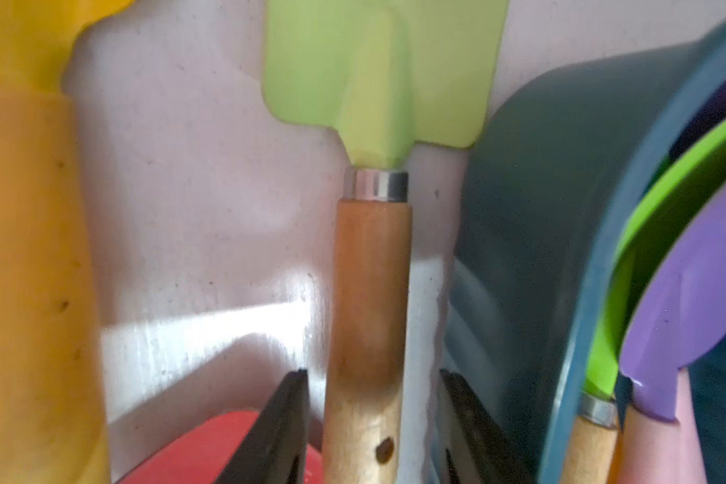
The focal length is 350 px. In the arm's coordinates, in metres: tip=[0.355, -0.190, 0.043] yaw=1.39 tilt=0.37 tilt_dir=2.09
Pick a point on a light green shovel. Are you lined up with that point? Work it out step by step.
Light green shovel: at (389, 21)
Going straight down, the gripper lands at: (369, 391)
Gap right in the image ≈ 0.014 m
Gap up in the image ≈ 0.094 m
Image right, in the arm's axes = (cos(yaw), sin(yaw)) = (cos(1.39), sin(1.39)) = (0.180, 0.984)
Image up, in the arm's axes = (-sin(yaw), cos(yaw)) = (-0.984, 0.180)
Move = gap right · image right + gap up · image up = 0.014 · (0.180, 0.984) + 0.094 · (-0.984, 0.180) = (-0.090, 0.031) m
Goal = tip + move = (0.355, -0.190) + (-0.090, 0.031) = (0.265, -0.159) m
Length of the move = √((-0.090)² + 0.031²) = 0.095 m
Lined up (within 0.02 m)? 0.095 ≥ 0.02, so no
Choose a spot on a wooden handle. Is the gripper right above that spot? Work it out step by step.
Wooden handle: at (370, 298)
Going straight down, the gripper lands at: (369, 391)
Gap right in the image ≈ 0.002 m
Gap up in the image ≈ 0.024 m
Image right, in the arm's axes = (cos(yaw), sin(yaw)) = (cos(1.39), sin(1.39)) = (0.180, 0.984)
Image up, in the arm's axes = (-sin(yaw), cos(yaw)) = (-0.984, 0.180)
Move = gap right · image right + gap up · image up = 0.002 · (0.180, 0.984) + 0.024 · (-0.984, 0.180) = (-0.023, 0.006) m
Goal = tip + move = (0.355, -0.190) + (-0.023, 0.006) = (0.332, -0.184) m
Length of the move = √((-0.023)² + 0.006²) = 0.024 m
Lined up (within 0.02 m)? 0.024 ≥ 0.02, so no
